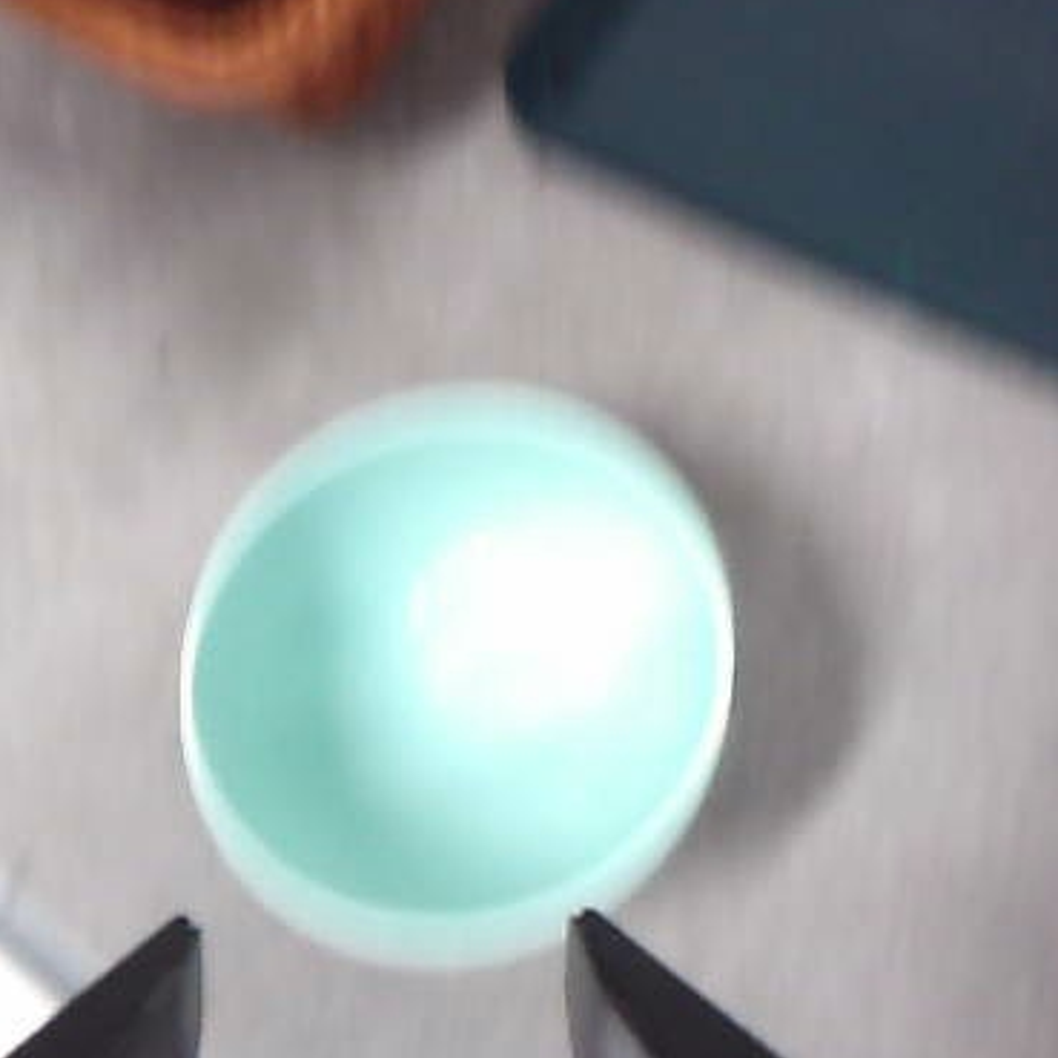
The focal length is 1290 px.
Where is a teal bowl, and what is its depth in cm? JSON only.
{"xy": [457, 666], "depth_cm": 32.8}
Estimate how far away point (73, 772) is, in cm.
35.8
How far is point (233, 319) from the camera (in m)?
0.378
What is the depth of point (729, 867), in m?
0.294
